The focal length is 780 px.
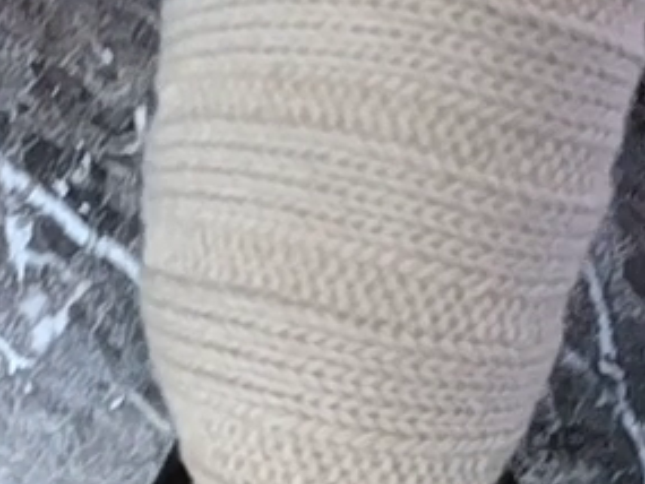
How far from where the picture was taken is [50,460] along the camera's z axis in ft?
0.77

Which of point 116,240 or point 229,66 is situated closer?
point 229,66

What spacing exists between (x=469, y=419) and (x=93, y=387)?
0.20m

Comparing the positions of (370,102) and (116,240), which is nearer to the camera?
(370,102)

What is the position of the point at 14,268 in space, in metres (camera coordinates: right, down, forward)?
(-0.098, 0.010, 0.234)

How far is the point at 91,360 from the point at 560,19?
21.6 cm

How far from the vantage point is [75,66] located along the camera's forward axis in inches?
9.38

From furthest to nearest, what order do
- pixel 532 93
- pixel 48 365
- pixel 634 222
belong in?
pixel 634 222 → pixel 48 365 → pixel 532 93

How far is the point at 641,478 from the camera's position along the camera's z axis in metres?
0.26

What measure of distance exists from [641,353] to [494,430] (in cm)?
23.5

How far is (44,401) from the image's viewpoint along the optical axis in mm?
235

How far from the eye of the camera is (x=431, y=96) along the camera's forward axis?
0.157 ft

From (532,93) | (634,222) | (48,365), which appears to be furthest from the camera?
(634,222)

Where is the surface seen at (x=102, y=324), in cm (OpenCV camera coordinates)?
(-6.9, 2.7, 23.8)

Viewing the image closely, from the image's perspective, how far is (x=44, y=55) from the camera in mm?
237

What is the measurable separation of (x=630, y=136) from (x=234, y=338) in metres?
0.25

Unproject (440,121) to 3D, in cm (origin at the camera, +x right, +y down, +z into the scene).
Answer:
(0.7, -0.8, 4.8)

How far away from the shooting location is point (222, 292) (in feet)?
0.18

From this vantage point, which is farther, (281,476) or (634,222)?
(634,222)

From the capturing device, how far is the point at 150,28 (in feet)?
0.79

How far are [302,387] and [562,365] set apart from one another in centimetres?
22.7

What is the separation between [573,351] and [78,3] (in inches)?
8.12

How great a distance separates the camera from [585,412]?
261 mm
